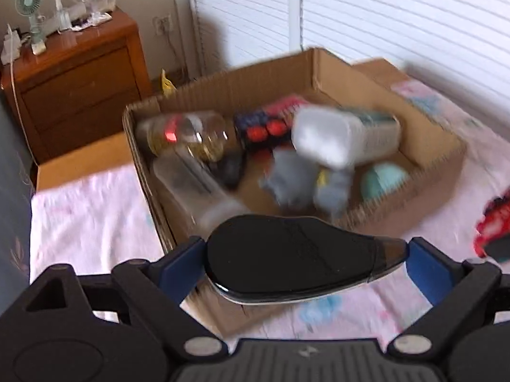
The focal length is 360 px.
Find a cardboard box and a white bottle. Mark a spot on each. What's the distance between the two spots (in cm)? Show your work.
Cardboard box: at (421, 195), depth: about 27.4 cm
White bottle: at (334, 137), depth: about 29.4 cm
Difference in the image plane: about 8.4 cm
Depth difference = 29.4 - 27.4 = 2.0 cm
Total distance = sqrt(difference in the image plane^2 + depth difference^2) = sqrt(8.4^2 + 2.0^2) = 8.6 cm
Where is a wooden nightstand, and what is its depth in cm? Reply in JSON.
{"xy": [73, 90], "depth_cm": 90.6}
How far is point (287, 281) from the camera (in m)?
0.130
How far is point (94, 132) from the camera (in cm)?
103.9
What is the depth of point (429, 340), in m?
0.061
